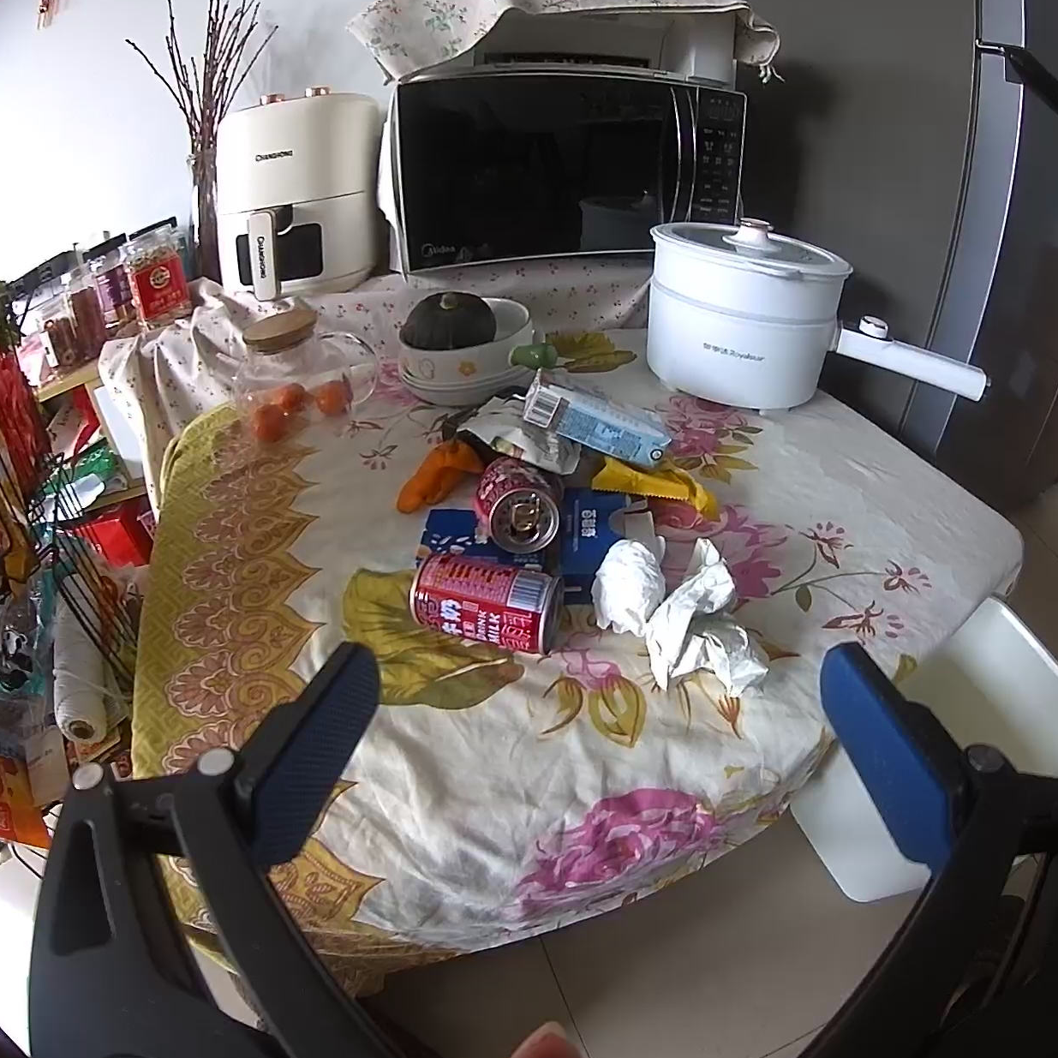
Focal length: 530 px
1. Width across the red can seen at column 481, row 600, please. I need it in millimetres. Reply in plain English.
Something like 48 mm.
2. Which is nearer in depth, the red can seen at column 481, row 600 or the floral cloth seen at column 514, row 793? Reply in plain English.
The floral cloth is closest.
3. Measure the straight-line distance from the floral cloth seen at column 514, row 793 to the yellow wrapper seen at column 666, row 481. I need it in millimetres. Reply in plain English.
Best guess: 259 mm.
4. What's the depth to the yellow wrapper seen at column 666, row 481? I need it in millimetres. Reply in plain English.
415 mm or so.
